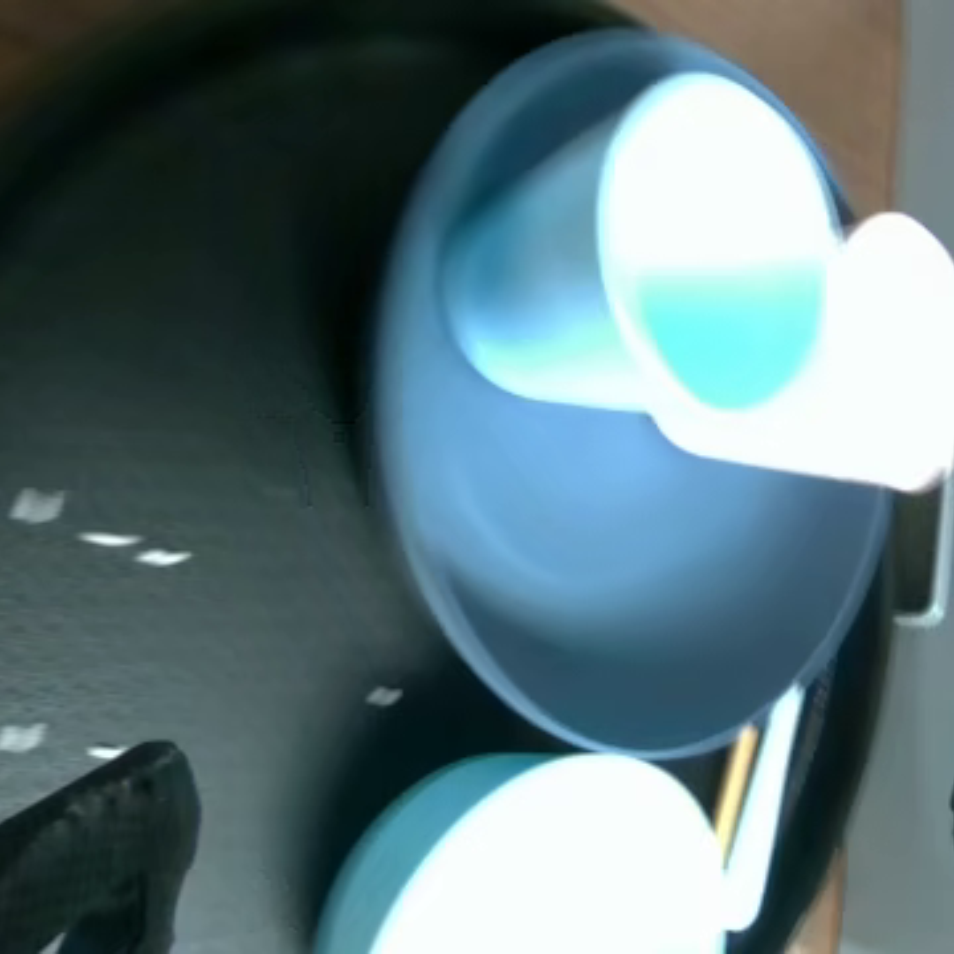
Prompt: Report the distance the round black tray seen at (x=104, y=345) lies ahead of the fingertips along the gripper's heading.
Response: 11.3 centimetres

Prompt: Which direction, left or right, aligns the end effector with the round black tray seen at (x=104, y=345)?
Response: Left

